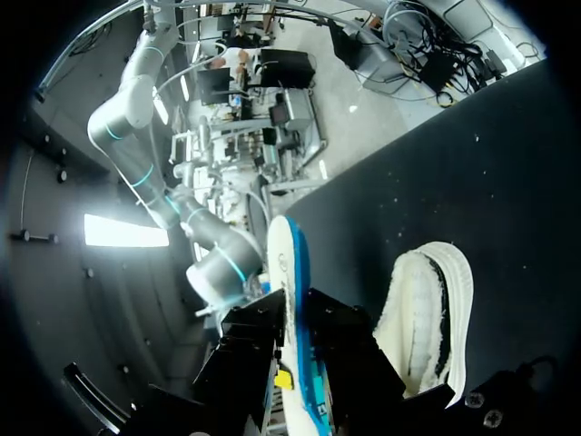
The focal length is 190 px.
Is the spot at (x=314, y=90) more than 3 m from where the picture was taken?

no

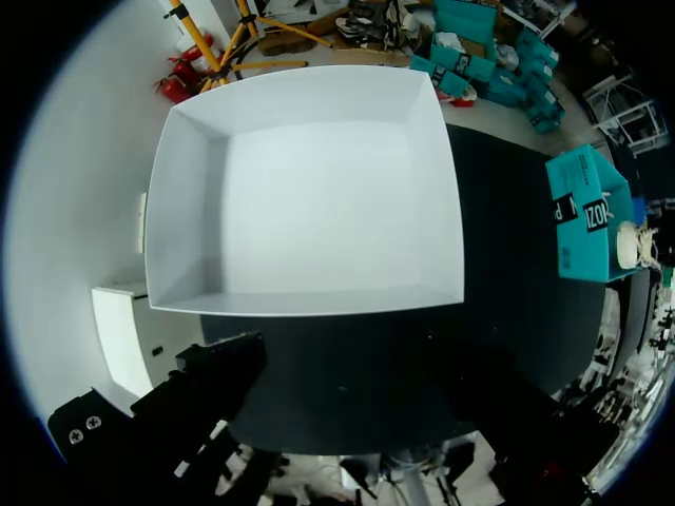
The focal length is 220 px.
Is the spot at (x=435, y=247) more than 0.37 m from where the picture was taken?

no

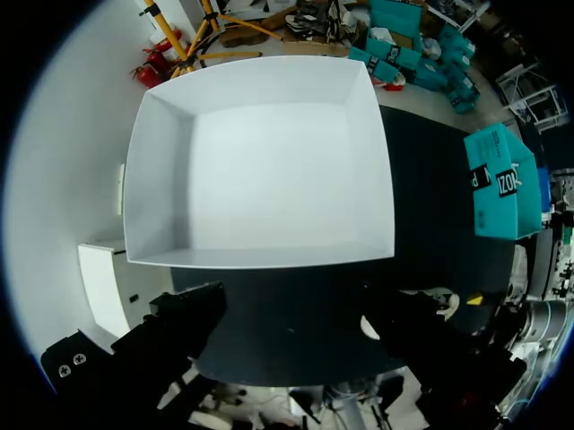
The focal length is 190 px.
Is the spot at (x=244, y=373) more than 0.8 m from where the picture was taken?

no

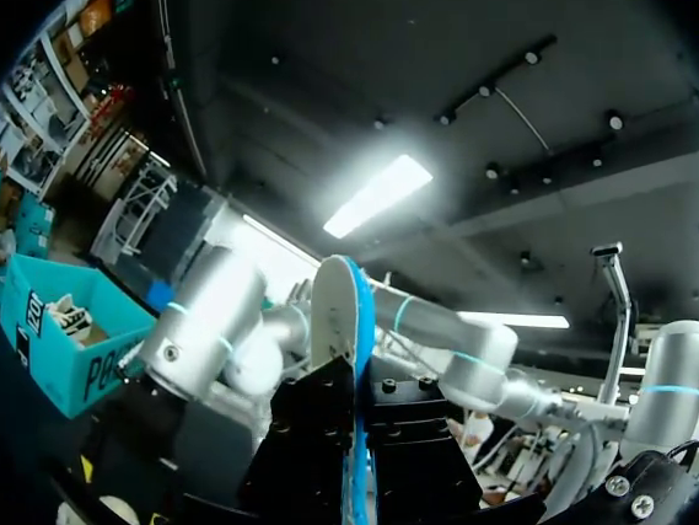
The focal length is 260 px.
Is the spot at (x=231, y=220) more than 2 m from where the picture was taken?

yes

